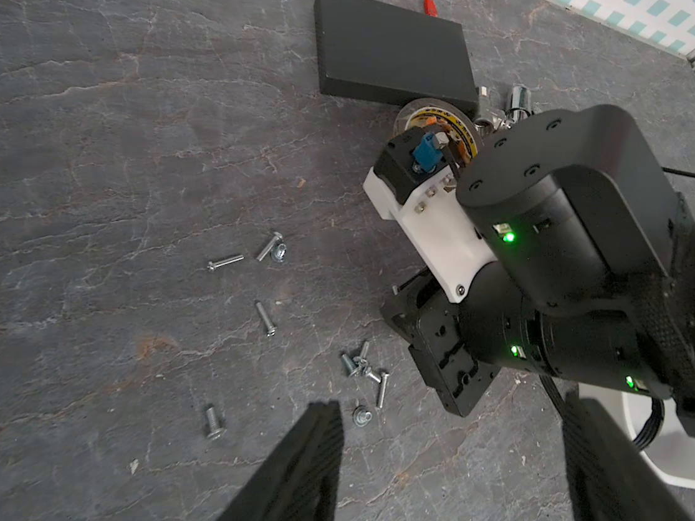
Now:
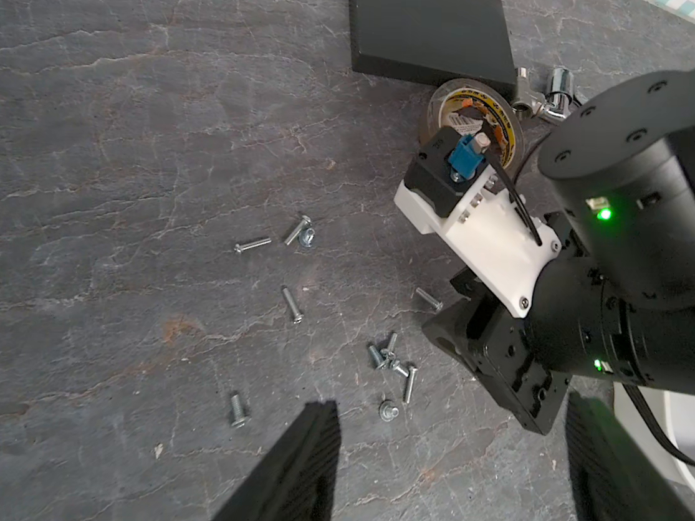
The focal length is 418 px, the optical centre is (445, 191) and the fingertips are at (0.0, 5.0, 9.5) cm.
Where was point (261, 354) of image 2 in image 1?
[235, 367]
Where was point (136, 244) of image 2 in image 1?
[109, 265]
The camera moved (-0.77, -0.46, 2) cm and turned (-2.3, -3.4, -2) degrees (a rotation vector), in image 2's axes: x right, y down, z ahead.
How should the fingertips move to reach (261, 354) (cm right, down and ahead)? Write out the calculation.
Match in image 1: (235, 367)
Lens distortion: small
Without the rotation = (235, 367) rotated by (2.3, 3.4, 2) degrees = (263, 336)
Shift in y = 336 - 354 = -18 px
Pixels from centre = 336 - 191 = 145 px
Depth = (focal length * move down - pixels from centre * move ahead) / shift = (418 * (-0.46) - 145 * 2) / (-18) = (-192.28 - 290) / (-18) = -482.28 / (-18) = 26.8 cm
Right of the camera: about -11.9 cm
Down from the camera: about 9.8 cm
From the fingertips = (right, down, depth) - fingertips = (-11.9, 9.8, 26.8) - (0.0, 5.0, 9.5) = (-11.9, 4.8, 17.3) cm
Would the fingertips close on that exact spot? no
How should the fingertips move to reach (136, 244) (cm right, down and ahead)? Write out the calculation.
Match in image 1: (109, 265)
Lens distortion: small, but non-square pixels can throw off triangulation
Estimated depth: about 25.0 cm
Right of the camera: about -18.6 cm
Down from the camera: about 3.0 cm
From the fingertips = (right, down, depth) - fingertips = (-18.6, 3.0, 25.0) - (0.0, 5.0, 9.5) = (-18.6, -2.0, 15.5) cm
Would the fingertips close on that exact spot? no
